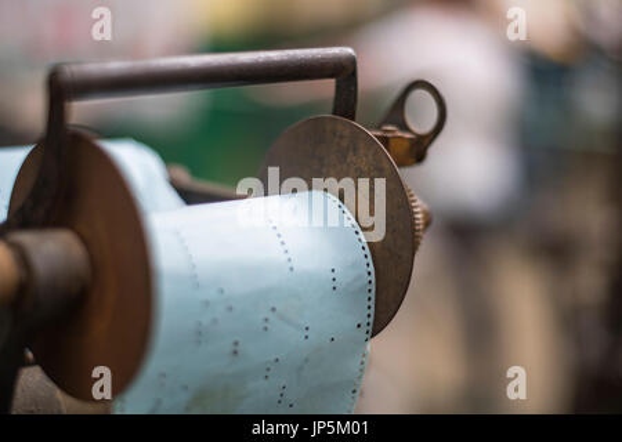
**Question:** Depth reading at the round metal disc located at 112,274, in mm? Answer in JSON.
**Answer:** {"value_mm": 472}

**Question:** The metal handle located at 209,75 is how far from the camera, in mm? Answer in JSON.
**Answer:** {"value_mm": 517}

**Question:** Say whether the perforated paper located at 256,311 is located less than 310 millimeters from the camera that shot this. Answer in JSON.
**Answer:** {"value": false}

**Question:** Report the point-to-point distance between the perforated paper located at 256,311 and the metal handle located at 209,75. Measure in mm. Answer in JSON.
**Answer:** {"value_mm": 89}

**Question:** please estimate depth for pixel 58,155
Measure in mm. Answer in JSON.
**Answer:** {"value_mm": 481}

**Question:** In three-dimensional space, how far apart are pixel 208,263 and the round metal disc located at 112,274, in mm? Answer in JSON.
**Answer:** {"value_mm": 37}

